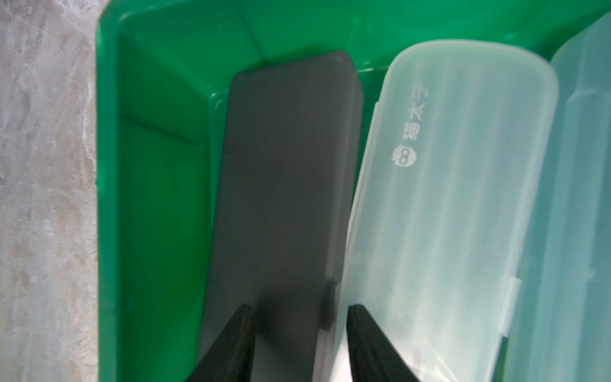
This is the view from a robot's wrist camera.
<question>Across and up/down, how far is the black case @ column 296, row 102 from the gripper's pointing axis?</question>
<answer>Move the gripper 3mm left and 77mm up.</answer>
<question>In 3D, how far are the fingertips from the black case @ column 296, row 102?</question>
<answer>92mm from the fingertips.</answer>
